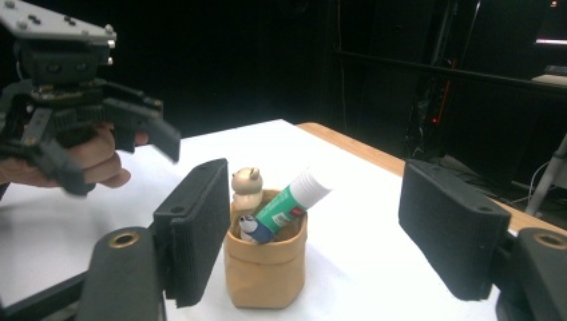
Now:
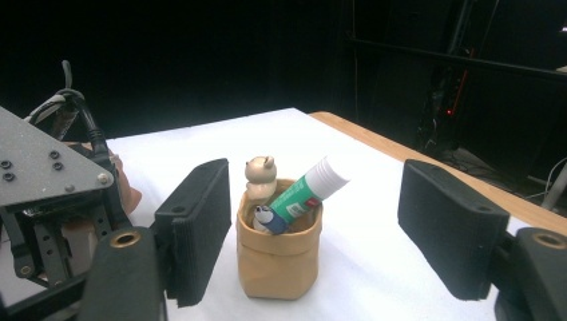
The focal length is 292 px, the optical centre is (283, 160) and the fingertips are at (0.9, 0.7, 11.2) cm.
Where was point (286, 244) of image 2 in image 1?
[272, 252]
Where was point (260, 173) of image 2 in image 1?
[245, 184]
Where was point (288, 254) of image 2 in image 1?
[274, 263]
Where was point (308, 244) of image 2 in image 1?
[293, 252]
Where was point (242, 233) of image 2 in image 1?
[229, 243]
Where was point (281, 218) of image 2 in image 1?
[266, 228]
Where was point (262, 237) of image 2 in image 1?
[248, 246]
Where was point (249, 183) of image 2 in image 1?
[235, 194]
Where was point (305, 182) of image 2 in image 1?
[290, 192]
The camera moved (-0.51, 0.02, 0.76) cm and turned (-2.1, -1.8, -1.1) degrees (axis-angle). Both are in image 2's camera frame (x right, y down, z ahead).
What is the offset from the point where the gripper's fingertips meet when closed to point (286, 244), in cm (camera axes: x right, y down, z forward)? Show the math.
Same point in image 1: (272, 252)
Lens distortion: small
Corrected for the turn = (272, 252) rotated by (2.1, 1.8, 1.1) degrees = (280, 240)
Parallax in x = 280 - 286 = -6 px, too small to triangulate
Depth ≈ 20.3 cm
Right of the camera = (x - centre x) × depth / focal length = (286 - 283) × 20.3 / 292 = 0.2 cm
Down from the camera = (y - centre y) × depth / focal length = (244 - 160) × 20.3 / 292 = 5.8 cm
Offset = (right, down, depth) - fingertips = (0.2, 5.8, 20.3) - (0.9, 0.7, 11.2) = (-0.7, 5.1, 9.1) cm
If I closed now, would that point be between the fingertips? no
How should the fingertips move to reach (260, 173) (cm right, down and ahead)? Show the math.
Same point in image 1: (245, 184)
Lens distortion: small
Corrected for the turn = (245, 184) rotated by (2.1, 1.8, 1.1) degrees = (254, 173)
Parallax in x = 254 - 260 = -6 px, too small to triangulate
Depth ≈ 23.7 cm
Right of the camera = (x - centre x) × depth / focal length = (260 - 283) × 23.7 / 292 = -1.9 cm
Down from the camera = (y - centre y) × depth / focal length = (173 - 160) × 23.7 / 292 = 1.1 cm
Offset = (right, down, depth) - fingertips = (-1.9, 1.1, 23.7) - (0.9, 0.7, 11.2) = (-2.8, 0.4, 12.5) cm
If I closed now, would that point be between the fingertips? no
